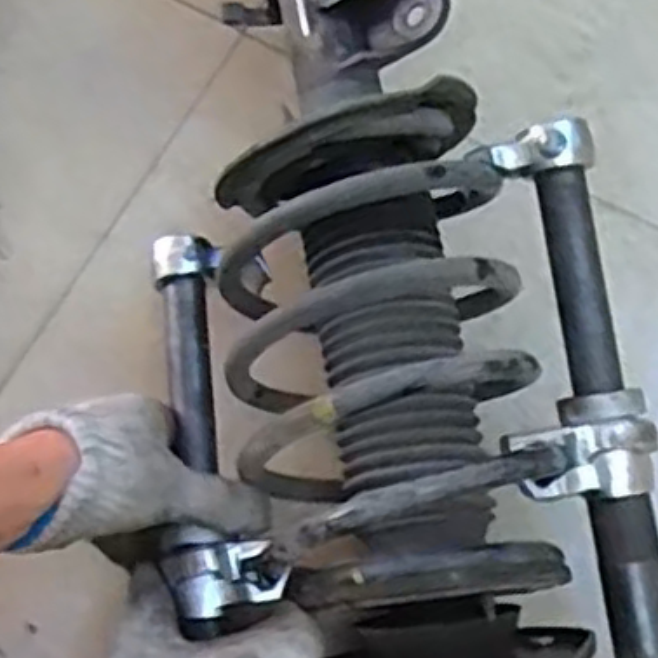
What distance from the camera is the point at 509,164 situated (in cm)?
57.2

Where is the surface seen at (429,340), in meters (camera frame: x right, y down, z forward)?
(0.049, 0.006, 0.551)

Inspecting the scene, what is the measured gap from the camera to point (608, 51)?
78.3 centimetres

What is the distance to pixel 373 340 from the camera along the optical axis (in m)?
0.55

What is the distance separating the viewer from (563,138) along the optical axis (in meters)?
0.56

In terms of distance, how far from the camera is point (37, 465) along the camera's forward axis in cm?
45.5

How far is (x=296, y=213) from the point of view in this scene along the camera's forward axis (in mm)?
534

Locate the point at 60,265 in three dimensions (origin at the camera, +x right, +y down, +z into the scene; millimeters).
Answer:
(-176, -41, 667)

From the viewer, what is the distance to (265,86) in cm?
71.6

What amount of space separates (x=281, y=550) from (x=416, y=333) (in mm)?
133

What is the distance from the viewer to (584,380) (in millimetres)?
561

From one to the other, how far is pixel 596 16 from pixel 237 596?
0.50 meters

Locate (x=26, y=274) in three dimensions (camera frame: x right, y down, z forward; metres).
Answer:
(-0.197, -0.036, 0.663)

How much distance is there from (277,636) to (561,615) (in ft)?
0.61

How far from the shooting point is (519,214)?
65.3cm
